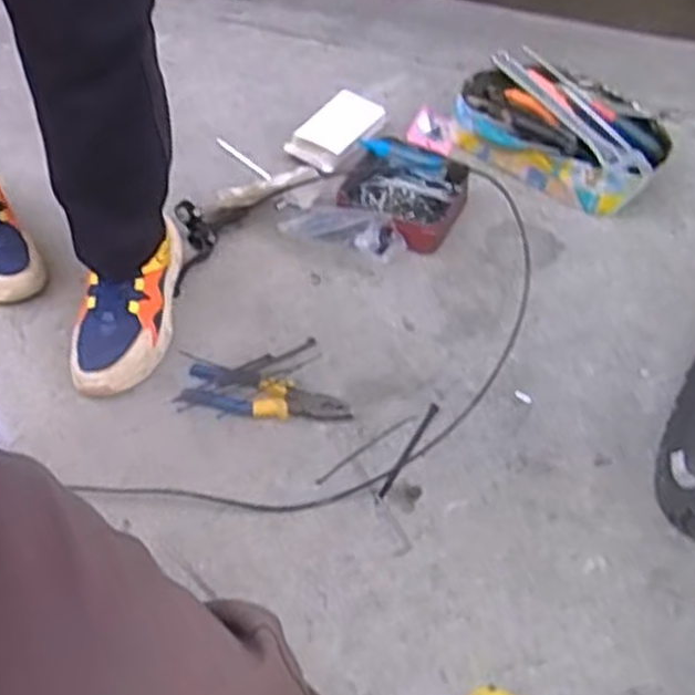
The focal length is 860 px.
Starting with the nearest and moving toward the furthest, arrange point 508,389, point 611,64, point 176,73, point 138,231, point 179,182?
point 138,231 < point 508,389 < point 179,182 < point 176,73 < point 611,64

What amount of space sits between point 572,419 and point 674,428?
0.351 feet

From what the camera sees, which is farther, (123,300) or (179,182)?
(179,182)

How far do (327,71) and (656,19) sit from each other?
643 mm

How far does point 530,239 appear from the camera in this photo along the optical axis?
1220mm

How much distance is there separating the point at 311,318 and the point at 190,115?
16.90 inches

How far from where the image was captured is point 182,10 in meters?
1.486

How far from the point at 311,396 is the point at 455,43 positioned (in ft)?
2.716

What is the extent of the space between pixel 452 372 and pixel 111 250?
42.0 cm

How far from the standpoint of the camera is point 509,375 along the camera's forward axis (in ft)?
3.415

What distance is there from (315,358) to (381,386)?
0.086m

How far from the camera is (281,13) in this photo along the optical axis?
4.951 feet

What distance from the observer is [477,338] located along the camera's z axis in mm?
1060

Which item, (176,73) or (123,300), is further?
(176,73)

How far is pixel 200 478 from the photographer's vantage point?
0.905 metres

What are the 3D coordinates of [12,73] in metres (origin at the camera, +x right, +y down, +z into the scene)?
(-0.534, -0.437, 1.316)

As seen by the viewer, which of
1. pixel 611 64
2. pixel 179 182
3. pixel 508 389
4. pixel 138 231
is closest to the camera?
pixel 138 231

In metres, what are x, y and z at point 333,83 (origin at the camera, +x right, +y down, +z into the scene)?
(-0.022, -0.420, 1.342)

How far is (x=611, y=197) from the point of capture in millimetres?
1214

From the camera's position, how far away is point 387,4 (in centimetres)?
156.8

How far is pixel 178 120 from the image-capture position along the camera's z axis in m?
1.277

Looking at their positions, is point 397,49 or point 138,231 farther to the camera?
point 397,49

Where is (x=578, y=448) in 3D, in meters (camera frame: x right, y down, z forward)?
(0.256, 0.112, 0.987)
